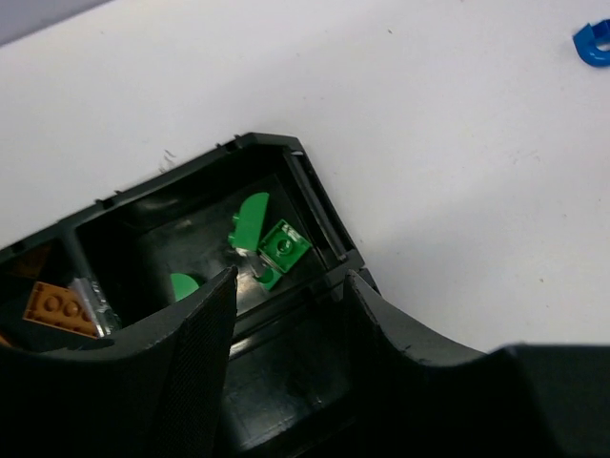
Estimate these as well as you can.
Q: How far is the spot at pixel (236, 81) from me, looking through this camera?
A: 34.4 centimeters
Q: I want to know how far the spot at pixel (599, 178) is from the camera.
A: 34.3 centimeters
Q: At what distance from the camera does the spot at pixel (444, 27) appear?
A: 35.8 centimeters
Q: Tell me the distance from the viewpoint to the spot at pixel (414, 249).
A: 32.9 centimeters
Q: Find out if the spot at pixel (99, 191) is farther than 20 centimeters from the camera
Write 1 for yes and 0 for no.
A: 1
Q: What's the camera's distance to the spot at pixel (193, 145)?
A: 33.5 centimeters
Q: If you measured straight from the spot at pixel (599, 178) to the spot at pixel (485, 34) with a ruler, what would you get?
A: 17.4 centimeters
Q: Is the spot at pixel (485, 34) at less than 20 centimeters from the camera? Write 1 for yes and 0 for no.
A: 0
